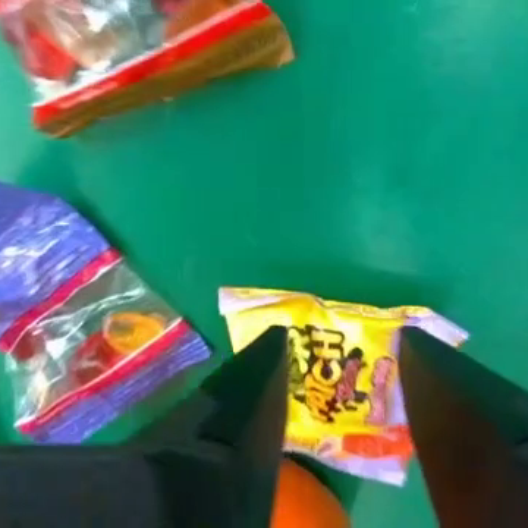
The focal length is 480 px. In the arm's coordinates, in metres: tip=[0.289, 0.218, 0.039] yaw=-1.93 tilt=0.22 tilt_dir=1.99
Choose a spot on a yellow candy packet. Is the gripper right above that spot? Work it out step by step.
Yellow candy packet: pixel (341, 373)
Going straight down, the gripper lands at: (357, 296)
Error right in the image ≈ -0.003 m
Error up in the image ≈ -0.019 m
Image right, in the arm's axes = (cos(yaw), sin(yaw)) = (cos(-1.93), sin(-1.93)) = (-0.352, -0.936)
Image up, in the arm's axes = (-sin(yaw), cos(yaw)) = (0.936, -0.352)
Move = error right × image right + error up × image up = -0.003 × (-0.352, -0.936) + (-0.019) × (0.936, -0.352) = (-0.017, 0.009) m
New position = tip + move = (0.289, 0.218) + (-0.017, 0.009) = (0.272, 0.227) m
Length of the move = √((-0.017)² + 0.009²) = 0.019 m
Lined up (within 0.02 m)? 0.019 < 0.02, so yes
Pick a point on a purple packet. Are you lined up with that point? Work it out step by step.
Purple packet: pixel (56, 323)
Going straight down, the gripper lands at: (357, 296)
Error right in the image ≈ -0.102 m
Error up in the image ≈ -0.023 m
Image right, in the arm's axes = (cos(yaw), sin(yaw)) = (cos(-1.93), sin(-1.93)) = (-0.352, -0.936)
Image up, in the arm's axes = (-sin(yaw), cos(yaw)) = (0.936, -0.352)
Move = error right × image right + error up × image up = -0.102 × (-0.352, -0.936) + (-0.023) × (0.936, -0.352) = (0.014, 0.104) m
New position = tip + move = (0.289, 0.218) + (0.014, 0.104) = (0.303, 0.322) m
Length of the move = √(0.014² + 0.104²) = 0.105 m
Lined up (within 0.02 m)? 0.105 ≥ 0.02, so no
